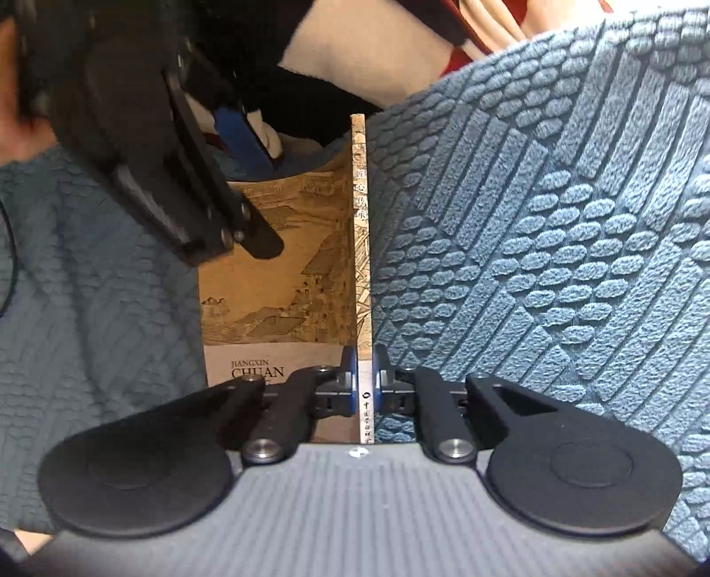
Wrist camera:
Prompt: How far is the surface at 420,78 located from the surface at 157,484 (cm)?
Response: around 24.0 centimetres

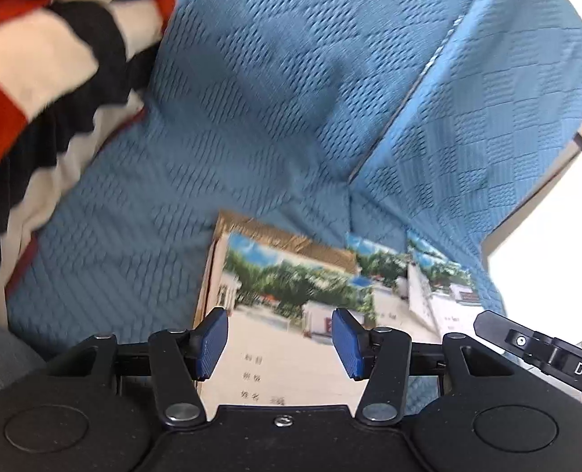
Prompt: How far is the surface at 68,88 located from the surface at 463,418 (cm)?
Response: around 34.9 centimetres

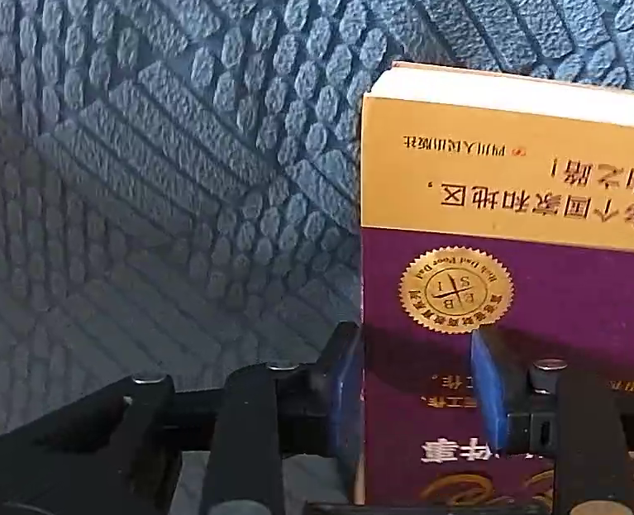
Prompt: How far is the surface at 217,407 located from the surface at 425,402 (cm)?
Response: around 7.5 centimetres

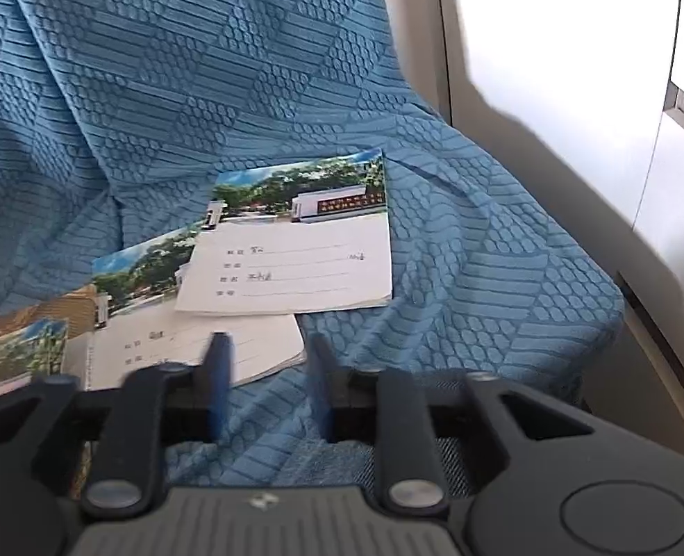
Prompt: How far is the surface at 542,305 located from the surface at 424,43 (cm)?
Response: around 37.9 centimetres

